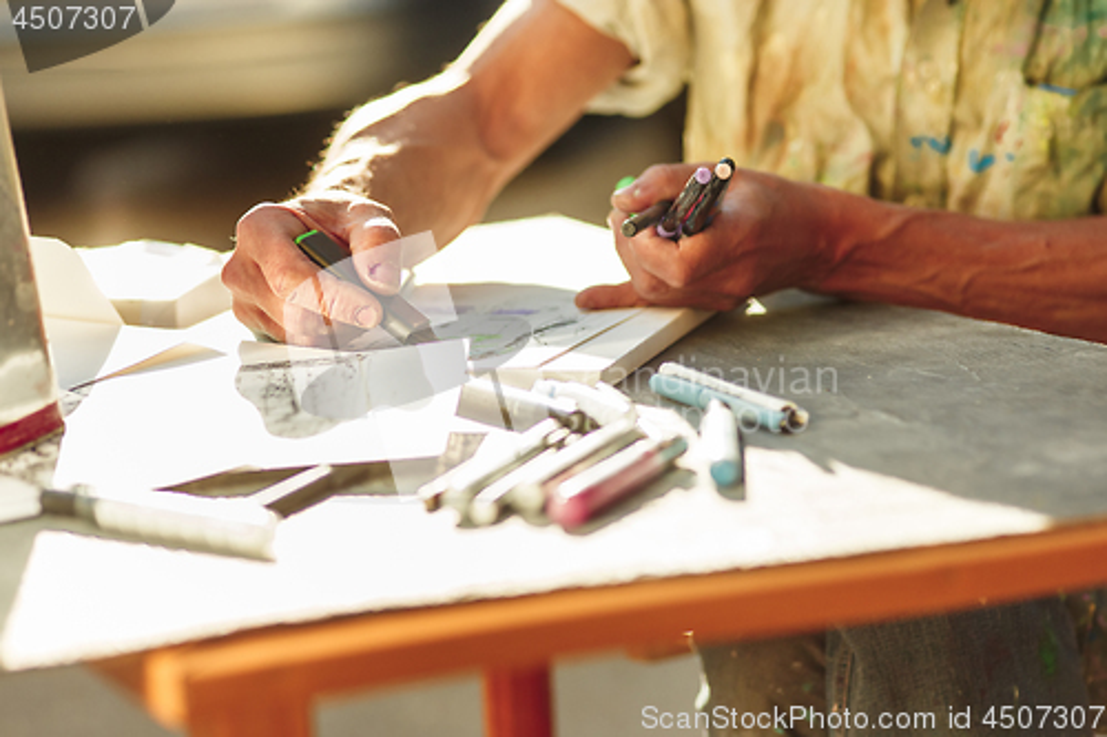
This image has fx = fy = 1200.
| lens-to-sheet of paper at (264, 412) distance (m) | 0.76 |
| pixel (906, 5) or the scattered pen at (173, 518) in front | scattered pen at (173, 518) |
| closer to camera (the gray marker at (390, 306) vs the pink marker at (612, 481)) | pink marker |
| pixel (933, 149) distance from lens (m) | 1.18 |
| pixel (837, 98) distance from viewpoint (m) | 1.21 |
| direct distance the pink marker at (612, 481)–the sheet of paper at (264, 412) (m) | 0.25 |
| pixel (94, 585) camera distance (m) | 0.58 |
